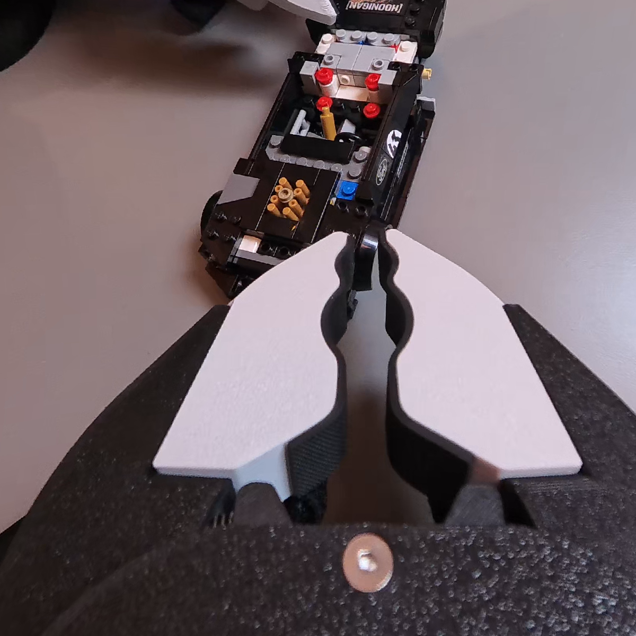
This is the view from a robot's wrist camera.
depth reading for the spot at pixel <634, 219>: 0.151 metres.
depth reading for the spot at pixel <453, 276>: 0.101 metres.
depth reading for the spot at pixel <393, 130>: 0.162 metres.
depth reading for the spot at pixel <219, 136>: 0.224 metres.
